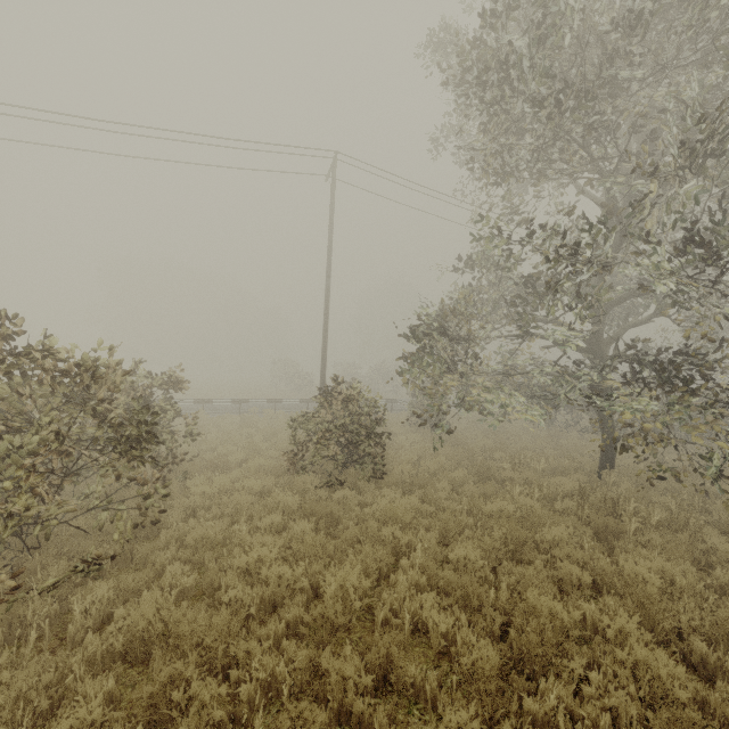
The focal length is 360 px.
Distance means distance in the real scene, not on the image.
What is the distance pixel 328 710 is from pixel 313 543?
2.53 metres

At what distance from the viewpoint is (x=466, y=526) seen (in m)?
7.57

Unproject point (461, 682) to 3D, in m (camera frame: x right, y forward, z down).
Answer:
(0.99, 3.72, 3.25)

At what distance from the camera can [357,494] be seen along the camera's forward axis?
8.79 meters

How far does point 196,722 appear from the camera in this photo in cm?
329

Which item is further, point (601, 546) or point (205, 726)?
point (601, 546)

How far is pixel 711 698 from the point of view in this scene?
3.68 m

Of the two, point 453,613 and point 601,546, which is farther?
point 601,546

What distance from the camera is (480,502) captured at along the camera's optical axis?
796 centimetres

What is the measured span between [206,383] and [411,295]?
3302 centimetres

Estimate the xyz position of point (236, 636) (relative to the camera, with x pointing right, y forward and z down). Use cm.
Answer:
(-150, 426, 317)

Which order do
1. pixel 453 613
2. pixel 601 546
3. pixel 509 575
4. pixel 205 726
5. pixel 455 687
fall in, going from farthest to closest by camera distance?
pixel 601 546
pixel 509 575
pixel 453 613
pixel 455 687
pixel 205 726

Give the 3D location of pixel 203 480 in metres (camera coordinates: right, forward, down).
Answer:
(-4.01, 9.06, 2.87)

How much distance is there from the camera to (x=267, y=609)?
499cm

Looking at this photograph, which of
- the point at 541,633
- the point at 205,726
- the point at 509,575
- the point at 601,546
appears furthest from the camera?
the point at 601,546

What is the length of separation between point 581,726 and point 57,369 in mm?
7245

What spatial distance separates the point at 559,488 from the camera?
9.23m

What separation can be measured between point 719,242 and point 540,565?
18.7 feet

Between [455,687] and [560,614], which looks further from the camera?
[560,614]

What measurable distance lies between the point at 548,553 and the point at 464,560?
2.08 m

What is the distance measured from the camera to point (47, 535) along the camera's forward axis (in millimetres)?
4918
